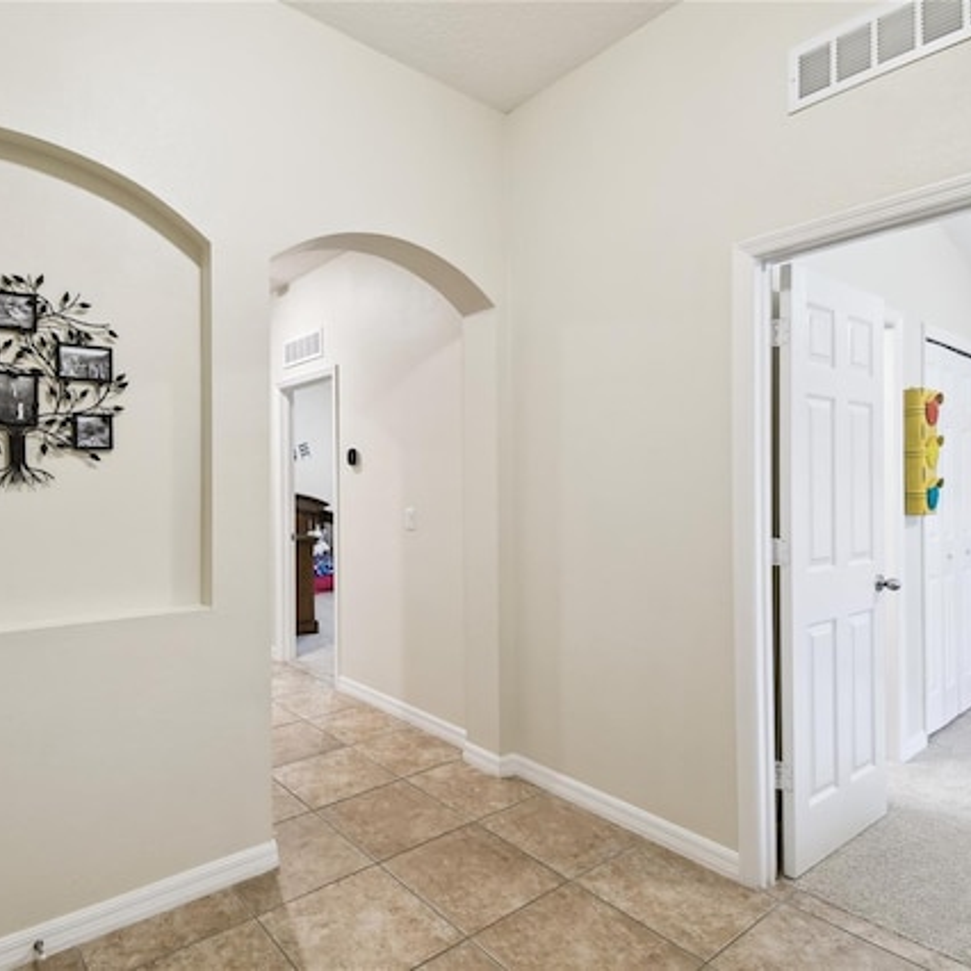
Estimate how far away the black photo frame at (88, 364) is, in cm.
212.7
